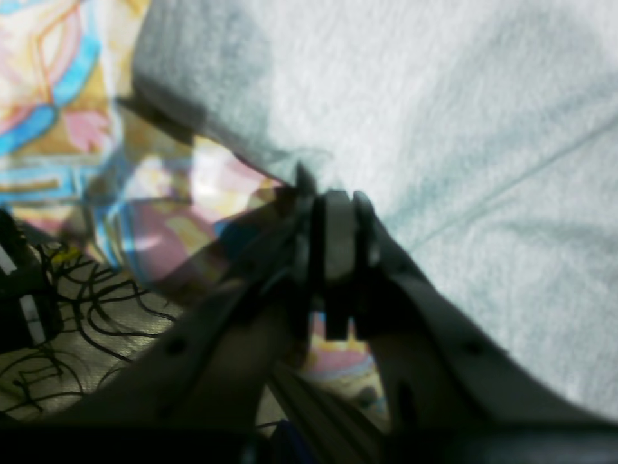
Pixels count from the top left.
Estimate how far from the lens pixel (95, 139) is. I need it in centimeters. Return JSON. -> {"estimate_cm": 10.4}
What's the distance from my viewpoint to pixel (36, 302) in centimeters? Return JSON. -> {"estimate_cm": 69.5}
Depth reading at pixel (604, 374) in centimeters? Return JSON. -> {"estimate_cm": 19.7}
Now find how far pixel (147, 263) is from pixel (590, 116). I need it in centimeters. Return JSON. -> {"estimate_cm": 23.3}
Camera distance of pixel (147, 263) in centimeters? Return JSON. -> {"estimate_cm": 11.0}
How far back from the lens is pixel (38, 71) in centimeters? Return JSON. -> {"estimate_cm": 9.8}
